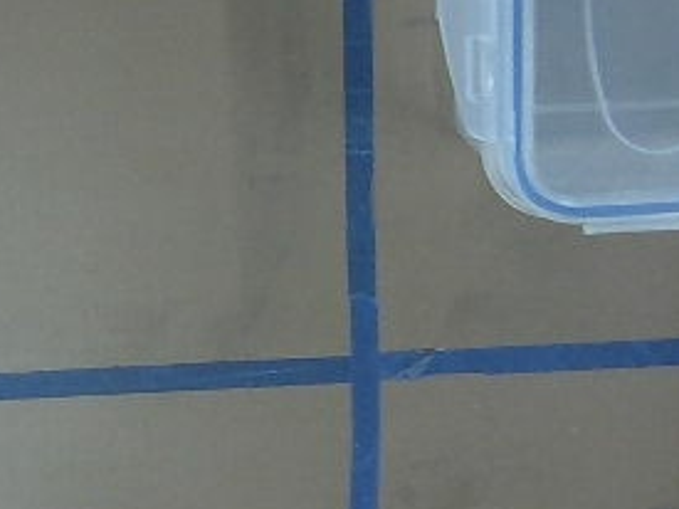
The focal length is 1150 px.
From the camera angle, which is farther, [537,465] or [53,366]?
[537,465]

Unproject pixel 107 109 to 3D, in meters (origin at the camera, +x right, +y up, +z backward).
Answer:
(-0.077, 0.048, -0.375)

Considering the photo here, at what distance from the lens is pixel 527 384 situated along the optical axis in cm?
42.3

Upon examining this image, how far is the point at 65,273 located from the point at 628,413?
0.673 feet

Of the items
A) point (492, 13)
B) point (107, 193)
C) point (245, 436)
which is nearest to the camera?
point (492, 13)

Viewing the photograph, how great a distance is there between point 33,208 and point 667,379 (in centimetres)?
23.1

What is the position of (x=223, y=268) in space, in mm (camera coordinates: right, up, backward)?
(-40, -5, -396)

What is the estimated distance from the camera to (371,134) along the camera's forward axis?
0.39 m

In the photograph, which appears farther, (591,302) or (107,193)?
(591,302)

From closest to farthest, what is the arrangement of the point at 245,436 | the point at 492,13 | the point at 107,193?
1. the point at 492,13
2. the point at 107,193
3. the point at 245,436

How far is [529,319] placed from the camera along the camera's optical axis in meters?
0.42

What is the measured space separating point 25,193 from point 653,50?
0.20 metres

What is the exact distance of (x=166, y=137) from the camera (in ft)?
1.25

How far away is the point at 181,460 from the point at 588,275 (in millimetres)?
157

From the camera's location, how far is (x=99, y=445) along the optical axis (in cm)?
40.7

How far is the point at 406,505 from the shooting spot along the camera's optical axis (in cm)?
42.9

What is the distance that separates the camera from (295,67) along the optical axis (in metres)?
0.38

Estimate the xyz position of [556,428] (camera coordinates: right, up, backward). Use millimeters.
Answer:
(76, -61, -429)

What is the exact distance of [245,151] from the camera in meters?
0.39

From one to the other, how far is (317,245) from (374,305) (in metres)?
0.03

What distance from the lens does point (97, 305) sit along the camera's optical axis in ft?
1.29

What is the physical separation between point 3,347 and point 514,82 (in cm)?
19.7

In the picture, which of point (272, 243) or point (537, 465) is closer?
point (272, 243)
